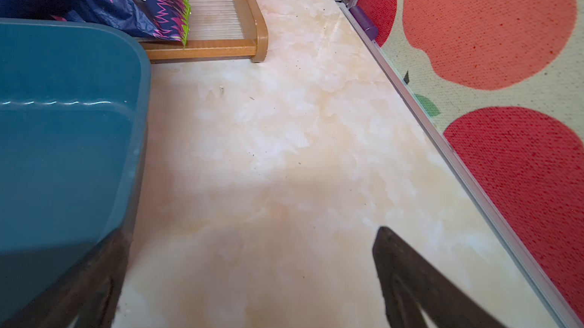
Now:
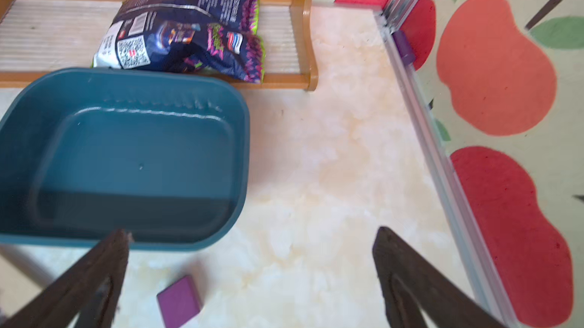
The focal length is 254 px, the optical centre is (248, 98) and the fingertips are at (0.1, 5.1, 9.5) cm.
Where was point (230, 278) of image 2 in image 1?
out of view
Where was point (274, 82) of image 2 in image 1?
[206, 47]
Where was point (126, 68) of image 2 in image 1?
out of view
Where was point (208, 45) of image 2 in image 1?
out of view
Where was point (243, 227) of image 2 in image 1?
[150, 288]
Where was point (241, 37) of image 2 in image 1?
out of view
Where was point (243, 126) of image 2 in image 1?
[138, 90]
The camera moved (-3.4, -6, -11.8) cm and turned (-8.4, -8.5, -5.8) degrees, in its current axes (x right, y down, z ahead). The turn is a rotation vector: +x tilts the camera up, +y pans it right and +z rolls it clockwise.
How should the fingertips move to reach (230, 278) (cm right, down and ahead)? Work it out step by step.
Match in image 1: out of view, so can't triangulate
Depth: about 25.3 cm
Right of the camera: about -1.8 cm
Down from the camera: about 16.8 cm
From the fingertips = (right, down, depth) - fingertips = (-1.8, 16.8, 25.3) - (0.1, 5.1, 9.5) = (-1.9, 11.7, 15.8) cm
Between the fingers? no
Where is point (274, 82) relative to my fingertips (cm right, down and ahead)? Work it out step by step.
Match in image 1: (206, 47)
Lens distortion: small
With the camera's turn undone = (206, 47) rotated by (8.4, 8.5, 5.8) degrees = (251, 5)
Shift in y = 5 - 82 = -77 px
Pixels from centre = 5 - 98 = -93 px
Depth = (focal length * move down - pixels from centre * move ahead) / shift = (254 * (-6) - (-93) * (-11.8)) / (-77) = (-1524 - 1097.4) / (-77) = -2621.4 / (-77) = 34.0 cm
Right of the camera = (x - centre x) * depth / focal length = (274 - 248) * 34.0 / 254 = 3.5 cm
Down from the camera = (y - centre y) * depth / focal length = (82 - 98) * 34.0 / 254 = -2.1 cm
From the fingertips = (right, down, depth) - fingertips = (3.5, -2.1, 34.0) - (0.1, 5.1, 9.5) = (3.4, -7.2, 24.5) cm
Between the fingers? no
